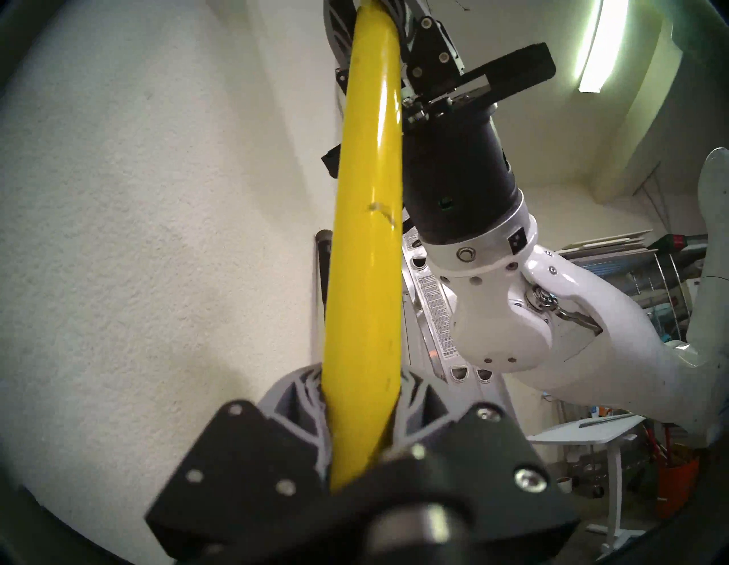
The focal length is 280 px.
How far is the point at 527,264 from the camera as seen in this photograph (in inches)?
6.95

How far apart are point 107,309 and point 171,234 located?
0.082 metres

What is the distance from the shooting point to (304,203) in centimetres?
56.2

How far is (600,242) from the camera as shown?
2.165 metres

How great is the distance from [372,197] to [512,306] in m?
0.133

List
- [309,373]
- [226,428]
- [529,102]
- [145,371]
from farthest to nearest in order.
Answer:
[529,102]
[145,371]
[309,373]
[226,428]

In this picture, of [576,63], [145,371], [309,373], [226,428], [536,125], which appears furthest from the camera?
[536,125]

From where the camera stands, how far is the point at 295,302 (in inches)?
17.67

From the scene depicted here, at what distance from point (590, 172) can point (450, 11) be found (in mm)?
2625

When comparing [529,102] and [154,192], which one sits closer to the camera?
[154,192]

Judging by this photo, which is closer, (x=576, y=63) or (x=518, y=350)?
(x=518, y=350)

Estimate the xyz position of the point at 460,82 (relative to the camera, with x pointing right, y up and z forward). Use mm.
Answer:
(50, 103, 130)

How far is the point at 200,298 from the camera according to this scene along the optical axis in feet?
0.767

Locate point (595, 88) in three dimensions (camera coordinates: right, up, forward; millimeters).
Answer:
(2026, 1669, 1872)

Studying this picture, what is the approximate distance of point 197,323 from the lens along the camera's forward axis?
0.738ft

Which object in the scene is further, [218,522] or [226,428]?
[226,428]

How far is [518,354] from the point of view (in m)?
0.186

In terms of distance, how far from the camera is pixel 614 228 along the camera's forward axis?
9.052 ft

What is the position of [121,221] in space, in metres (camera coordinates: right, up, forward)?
(-0.160, 0.039, 0.160)

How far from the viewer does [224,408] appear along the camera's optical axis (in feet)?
0.248

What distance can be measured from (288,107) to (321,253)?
0.301 meters

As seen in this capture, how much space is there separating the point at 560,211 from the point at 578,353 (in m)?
3.586

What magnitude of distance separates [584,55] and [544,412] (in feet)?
10.478
